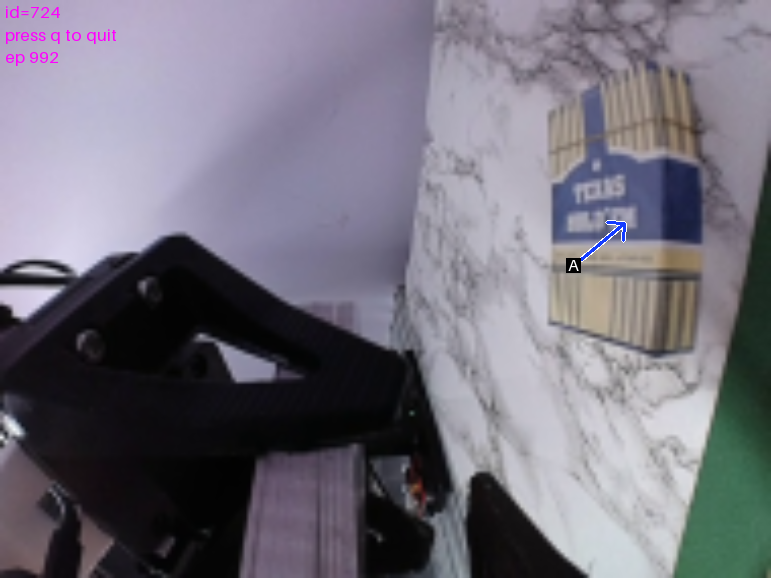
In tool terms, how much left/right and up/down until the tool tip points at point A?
To face point A head-on, the hand should translate 7.8 centimetres to the right and 5.5 centimetres up.
